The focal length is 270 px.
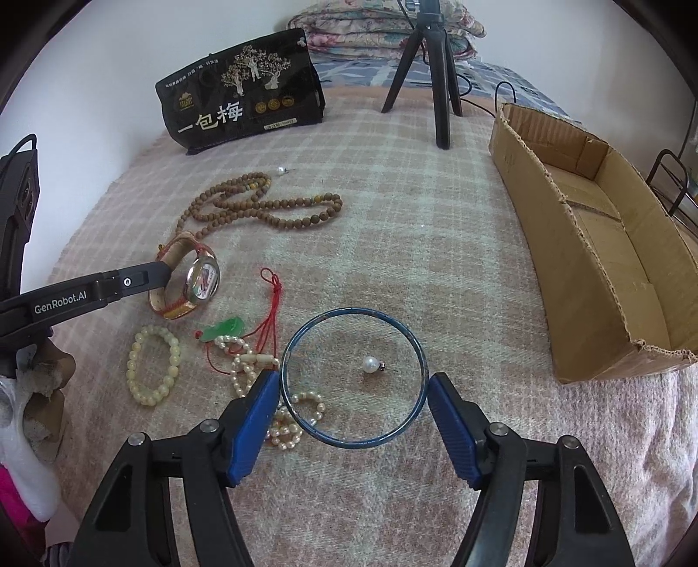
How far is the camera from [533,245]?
0.490 ft

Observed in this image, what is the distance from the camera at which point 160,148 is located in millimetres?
374

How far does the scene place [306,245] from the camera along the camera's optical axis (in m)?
0.182

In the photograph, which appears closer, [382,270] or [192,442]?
[192,442]

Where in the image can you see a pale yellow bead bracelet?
[153, 367]

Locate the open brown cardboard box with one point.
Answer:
(610,243)

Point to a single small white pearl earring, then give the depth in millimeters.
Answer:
(370,364), 132 millimeters

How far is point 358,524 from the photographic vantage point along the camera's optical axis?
0.095 meters

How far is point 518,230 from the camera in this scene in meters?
0.173

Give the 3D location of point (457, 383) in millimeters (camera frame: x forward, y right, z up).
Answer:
(126, 54, -41)

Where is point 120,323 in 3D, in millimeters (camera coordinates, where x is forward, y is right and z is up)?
(168, -201, -18)

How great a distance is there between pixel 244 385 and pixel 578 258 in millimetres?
184

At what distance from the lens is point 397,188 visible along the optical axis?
0.207 m

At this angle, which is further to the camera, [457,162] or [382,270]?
[457,162]

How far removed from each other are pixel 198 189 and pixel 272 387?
26.1 centimetres

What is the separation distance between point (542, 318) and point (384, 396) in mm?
109

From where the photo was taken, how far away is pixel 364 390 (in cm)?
13.0

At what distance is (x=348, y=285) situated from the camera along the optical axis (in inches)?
6.36

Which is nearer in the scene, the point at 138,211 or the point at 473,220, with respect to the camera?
the point at 473,220

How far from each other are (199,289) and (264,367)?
0.066 metres
